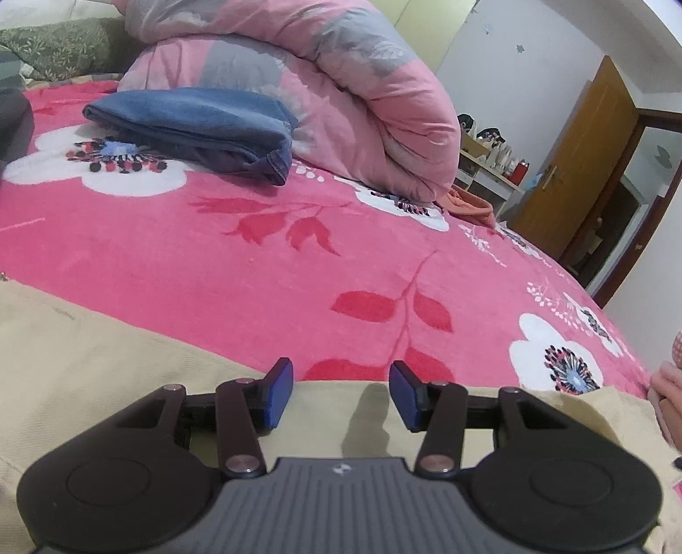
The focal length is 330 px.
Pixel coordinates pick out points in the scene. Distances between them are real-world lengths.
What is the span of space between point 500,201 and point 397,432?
7.430ft

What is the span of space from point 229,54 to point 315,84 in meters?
0.163

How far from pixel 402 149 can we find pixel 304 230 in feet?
1.060

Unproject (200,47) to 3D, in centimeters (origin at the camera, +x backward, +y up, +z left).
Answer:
(-44.2, 41.2, 24.9)

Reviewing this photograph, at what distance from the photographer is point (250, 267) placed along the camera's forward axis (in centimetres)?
23.5

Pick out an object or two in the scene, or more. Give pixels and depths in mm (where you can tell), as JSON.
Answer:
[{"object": "dark garment", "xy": [2, 134]}, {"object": "wooden door", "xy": [576, 165], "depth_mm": 1858}, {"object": "beige garment", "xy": [72, 363], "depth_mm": 96}, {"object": "pink flowered bed cover", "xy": [250, 262], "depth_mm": 241}]

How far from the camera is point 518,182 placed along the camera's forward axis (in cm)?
194.8

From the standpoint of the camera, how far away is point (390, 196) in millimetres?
600

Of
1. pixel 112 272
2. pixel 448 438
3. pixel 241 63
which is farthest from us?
pixel 241 63

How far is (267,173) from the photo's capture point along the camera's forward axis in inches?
13.31

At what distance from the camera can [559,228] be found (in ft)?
7.179

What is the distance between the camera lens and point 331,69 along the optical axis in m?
0.479

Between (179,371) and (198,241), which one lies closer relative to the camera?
(179,371)

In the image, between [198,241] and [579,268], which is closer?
[198,241]

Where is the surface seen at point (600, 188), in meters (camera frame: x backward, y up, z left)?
(-2.081, 0.779, -2.203)

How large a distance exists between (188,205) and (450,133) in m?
0.441

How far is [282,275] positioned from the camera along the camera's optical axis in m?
0.245

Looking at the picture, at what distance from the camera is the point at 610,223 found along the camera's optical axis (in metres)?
2.551
